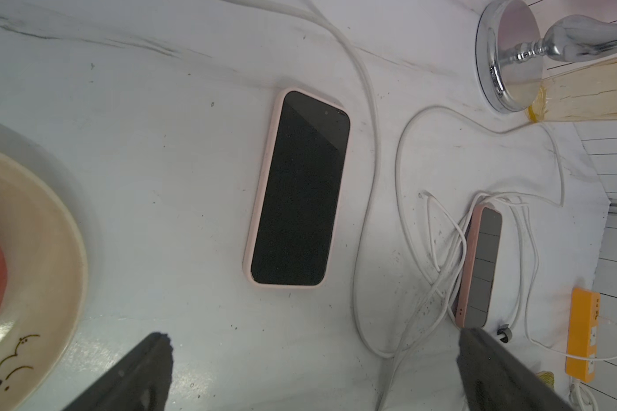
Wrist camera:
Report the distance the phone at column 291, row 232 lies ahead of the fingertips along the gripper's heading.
5.4 in

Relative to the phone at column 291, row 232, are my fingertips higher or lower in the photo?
lower

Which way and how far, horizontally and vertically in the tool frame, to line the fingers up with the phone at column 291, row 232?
left 0.3 in / down 2.5 in

